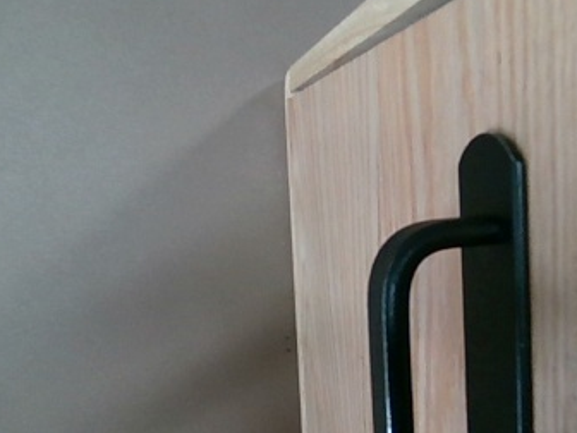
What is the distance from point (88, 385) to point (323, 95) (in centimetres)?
21.2

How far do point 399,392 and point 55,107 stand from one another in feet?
0.93

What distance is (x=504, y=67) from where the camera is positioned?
170 mm

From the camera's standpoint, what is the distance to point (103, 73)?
14.94 inches

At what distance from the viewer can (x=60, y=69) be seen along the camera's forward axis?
37.4 cm

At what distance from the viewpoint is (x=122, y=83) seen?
1.253 feet

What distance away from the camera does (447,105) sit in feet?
0.66

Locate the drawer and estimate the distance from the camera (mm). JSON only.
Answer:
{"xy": [488, 373], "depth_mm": 174}

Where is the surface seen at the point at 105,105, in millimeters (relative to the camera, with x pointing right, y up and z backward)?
(-102, 61, -380)

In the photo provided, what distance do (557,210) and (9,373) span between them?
32.4 cm

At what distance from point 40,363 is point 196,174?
141 mm

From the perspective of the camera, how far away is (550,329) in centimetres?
15.2

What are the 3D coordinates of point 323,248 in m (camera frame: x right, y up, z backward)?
(0.018, -0.017, -0.342)

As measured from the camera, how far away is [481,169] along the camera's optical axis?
0.17 meters

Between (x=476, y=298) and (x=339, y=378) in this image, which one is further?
(x=339, y=378)

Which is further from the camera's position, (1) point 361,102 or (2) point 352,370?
(2) point 352,370

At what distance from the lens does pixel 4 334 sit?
0.37 metres
